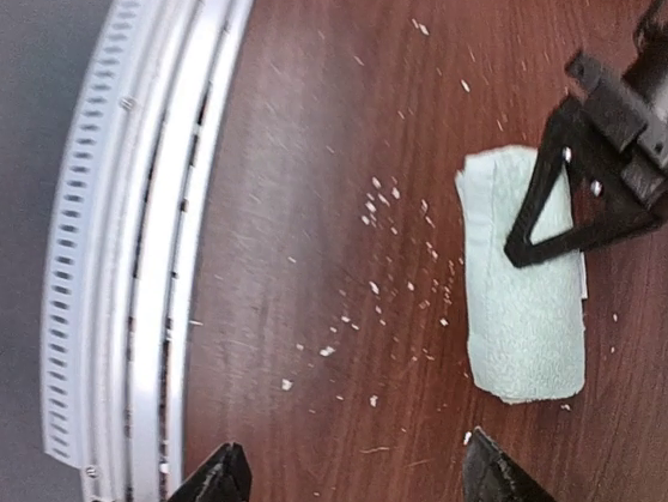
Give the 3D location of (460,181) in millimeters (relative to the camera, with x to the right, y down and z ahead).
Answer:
(69, -38, 214)

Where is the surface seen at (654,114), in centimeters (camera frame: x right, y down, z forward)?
(11.4, -4.9, 10.8)

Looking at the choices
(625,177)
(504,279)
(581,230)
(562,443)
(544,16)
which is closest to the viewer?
(625,177)

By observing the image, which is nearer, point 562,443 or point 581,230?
point 581,230

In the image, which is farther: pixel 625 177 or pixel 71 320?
pixel 71 320

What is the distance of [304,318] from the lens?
0.24 meters

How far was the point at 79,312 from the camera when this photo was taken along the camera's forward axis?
0.25m

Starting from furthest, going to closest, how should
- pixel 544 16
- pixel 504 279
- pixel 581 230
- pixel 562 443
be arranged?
pixel 544 16
pixel 562 443
pixel 504 279
pixel 581 230

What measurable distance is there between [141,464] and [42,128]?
0.27 m

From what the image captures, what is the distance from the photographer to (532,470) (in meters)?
0.22

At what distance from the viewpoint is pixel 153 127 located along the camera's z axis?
257mm

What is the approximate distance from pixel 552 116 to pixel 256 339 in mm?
203

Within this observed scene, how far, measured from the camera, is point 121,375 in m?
0.25

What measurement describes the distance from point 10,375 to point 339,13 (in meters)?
0.39

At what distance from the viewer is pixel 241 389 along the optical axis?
0.786 feet

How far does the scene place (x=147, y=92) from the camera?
258mm

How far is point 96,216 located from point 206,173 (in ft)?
0.29

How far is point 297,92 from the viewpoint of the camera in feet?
0.82

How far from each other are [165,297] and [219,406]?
0.08 metres

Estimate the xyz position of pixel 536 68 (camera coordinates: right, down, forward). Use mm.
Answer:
(138, -125, 236)

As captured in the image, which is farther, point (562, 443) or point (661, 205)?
point (562, 443)

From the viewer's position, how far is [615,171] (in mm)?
136

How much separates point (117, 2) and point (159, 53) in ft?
0.28
